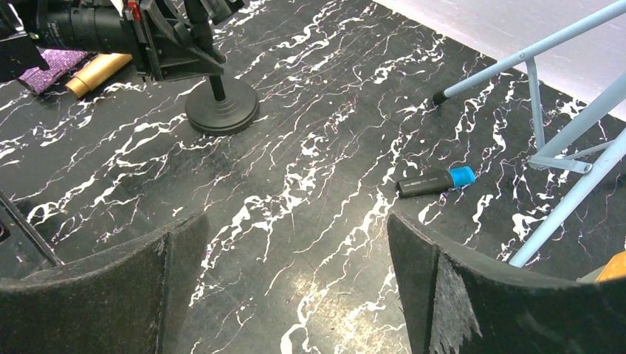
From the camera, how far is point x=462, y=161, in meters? That's 0.469 meters.
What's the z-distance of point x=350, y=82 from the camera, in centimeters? It's about 54.2 centimeters away.
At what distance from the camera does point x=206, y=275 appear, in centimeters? Looks like 37.5 centimeters.
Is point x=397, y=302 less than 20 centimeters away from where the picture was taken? No.
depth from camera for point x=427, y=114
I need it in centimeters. About 51.2 centimeters.
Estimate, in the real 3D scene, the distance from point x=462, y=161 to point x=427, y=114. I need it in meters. 0.095 meters
